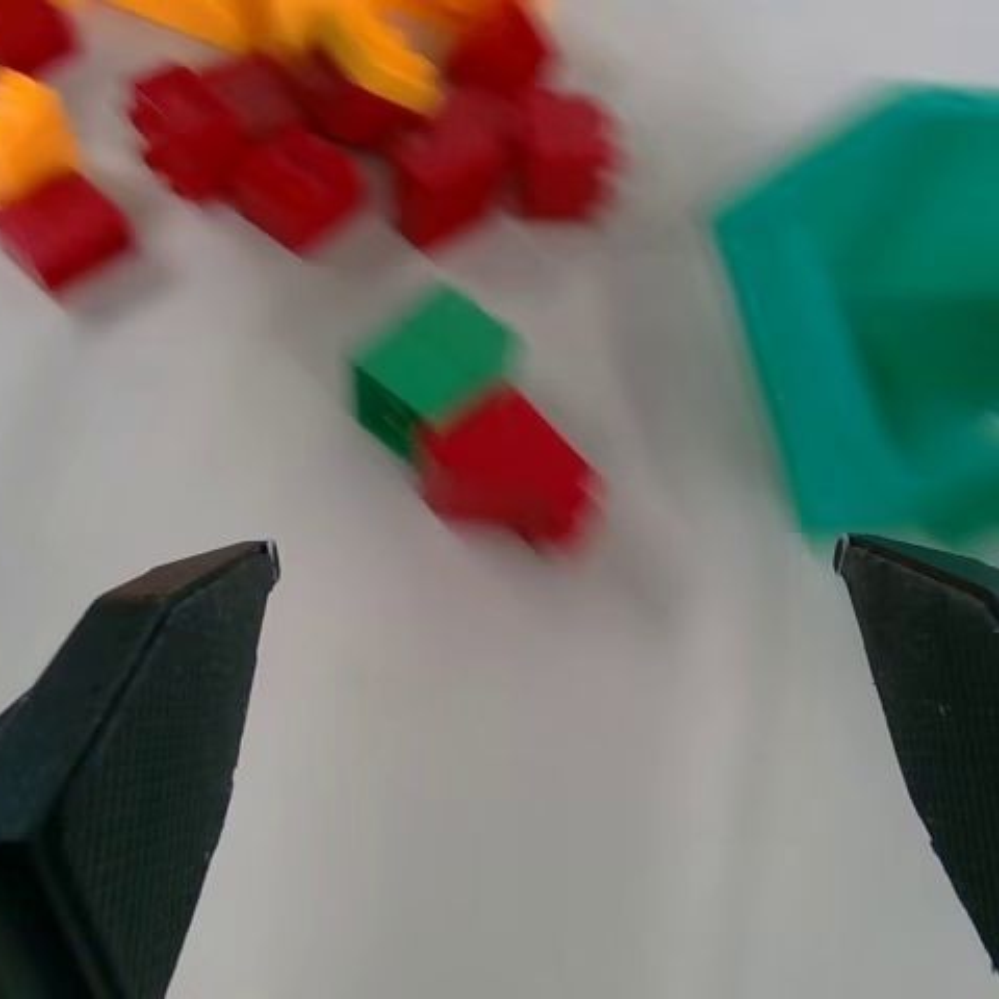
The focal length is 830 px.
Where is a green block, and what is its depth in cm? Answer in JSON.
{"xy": [448, 352], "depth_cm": 21.9}
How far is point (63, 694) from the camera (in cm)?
6.4
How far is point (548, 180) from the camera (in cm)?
26.6
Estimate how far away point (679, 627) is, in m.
0.22
